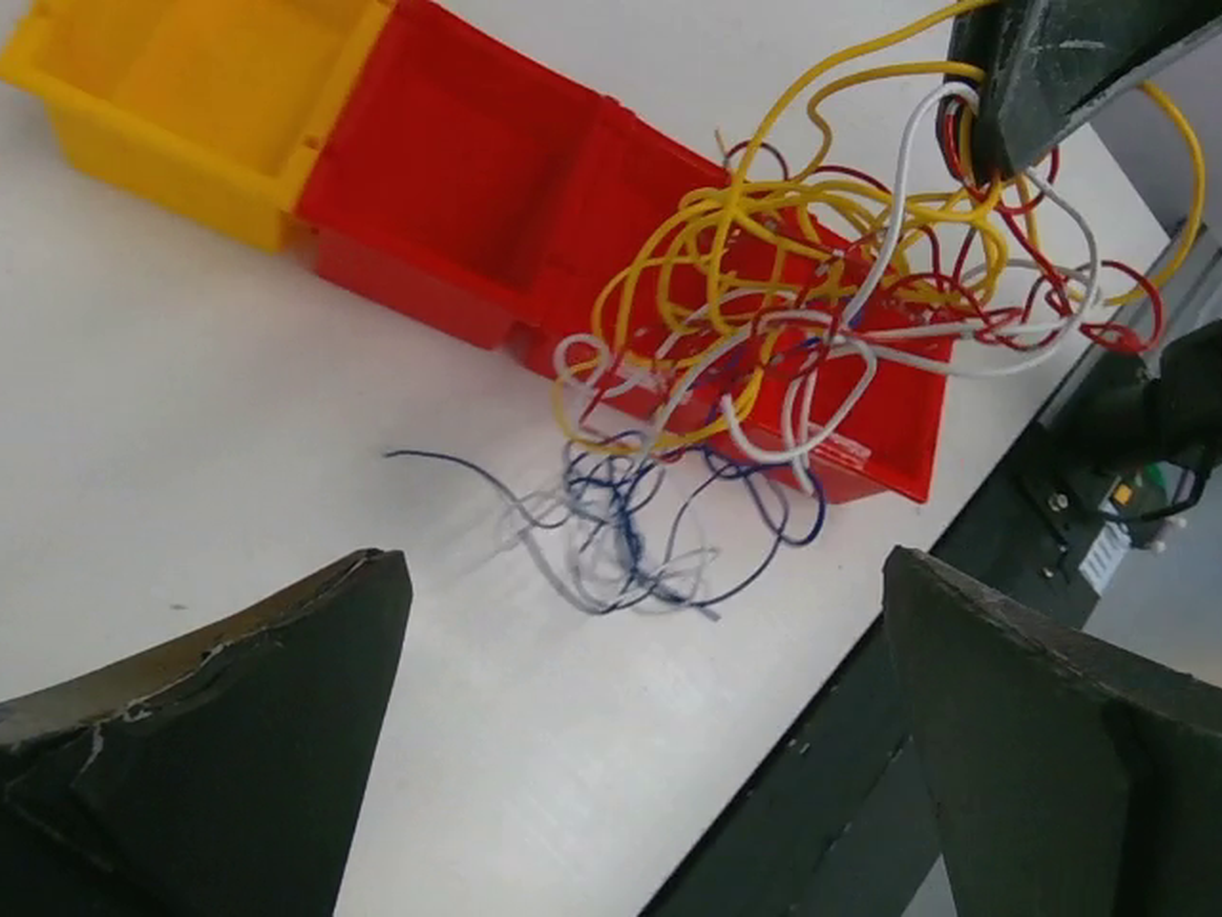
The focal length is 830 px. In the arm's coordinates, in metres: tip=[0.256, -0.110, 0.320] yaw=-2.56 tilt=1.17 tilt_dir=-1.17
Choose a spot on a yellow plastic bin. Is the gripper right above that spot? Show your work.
Yellow plastic bin: pixel (191, 90)
Spot straight below the gripper: (405, 641)
Gap right in the image: about -0.133 m
Gap up in the image: about 0.273 m
Image right, in the arm's axes = (cos(yaw), sin(yaw)) = (cos(-2.56), sin(-2.56)) = (-0.836, -0.549)
Image up, in the arm's axes = (-sin(yaw), cos(yaw)) = (0.549, -0.836)
Move = gap right * image right + gap up * image up = -0.133 * (-0.836, -0.549) + 0.273 * (0.549, -0.836) = (0.261, -0.155) m
Goal = tip + move = (0.256, -0.110) + (0.261, -0.155) = (0.517, -0.265) m
Distance to move = sqrt(0.261^2 + (-0.155)^2) = 0.304 m
Lined up (within 0.02 m)? 0.304 >= 0.02, so no
